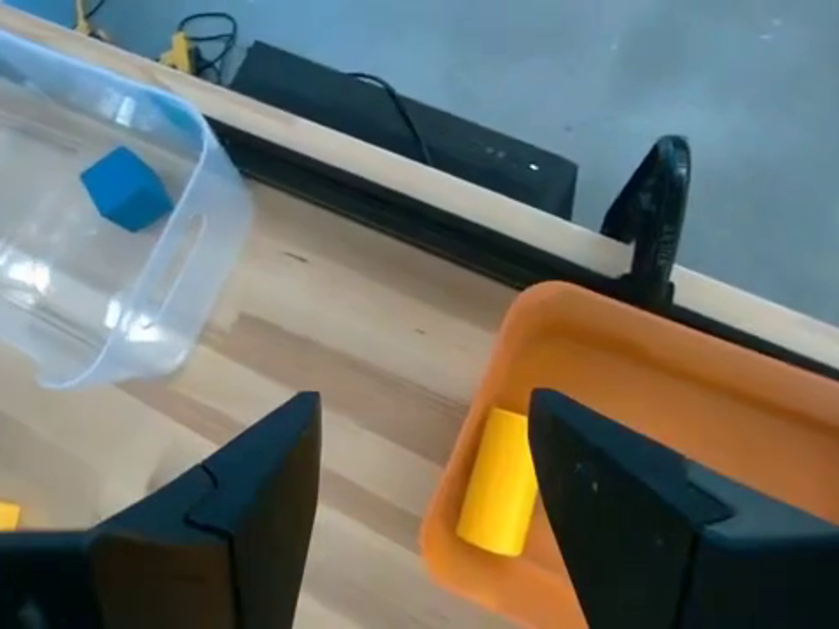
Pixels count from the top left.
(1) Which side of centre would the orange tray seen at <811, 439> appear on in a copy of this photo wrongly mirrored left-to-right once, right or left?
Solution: left
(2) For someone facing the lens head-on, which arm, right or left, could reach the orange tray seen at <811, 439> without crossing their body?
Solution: left
